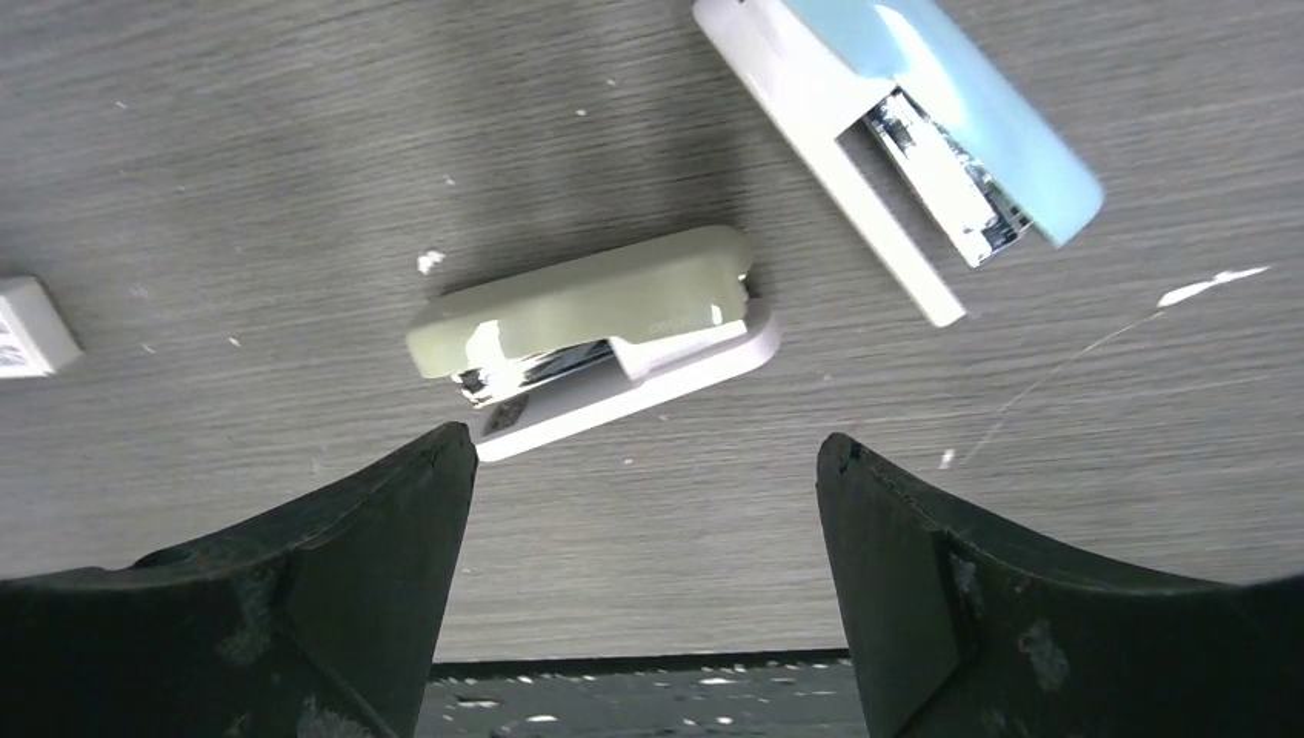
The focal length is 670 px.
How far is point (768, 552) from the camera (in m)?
0.257
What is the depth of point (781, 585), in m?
0.265
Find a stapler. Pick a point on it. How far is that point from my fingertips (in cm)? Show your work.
Where the fingertips would meet: pixel (641, 446), depth ≈ 14.9 cm
Stapler: pixel (586, 339), depth ≈ 18.8 cm
Forward = object depth - fingertip depth = 18.8 - 14.9 = 3.9 cm
Right of the fingertips ≈ -1.6 cm
Down from the fingertips ≈ -2.6 cm
Total distance = sqrt(forward^2 + right^2 + down^2) = sqrt(3.9^2 + (-1.6)^2 + (-2.6)^2) = 5.0 cm
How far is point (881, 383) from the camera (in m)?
0.218
